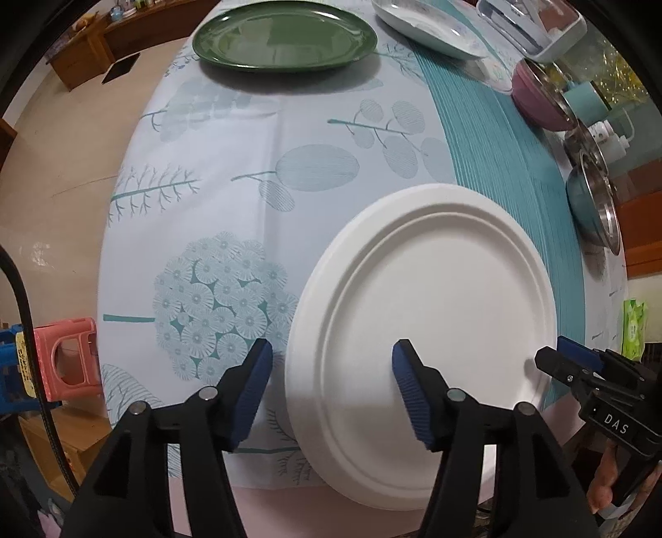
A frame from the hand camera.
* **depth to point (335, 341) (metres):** 0.129
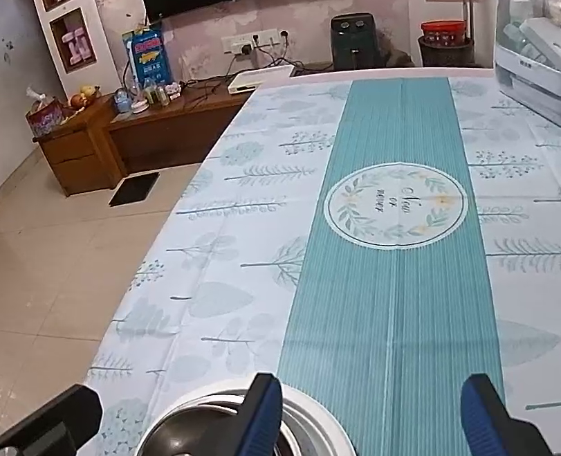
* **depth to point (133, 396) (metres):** 0.439
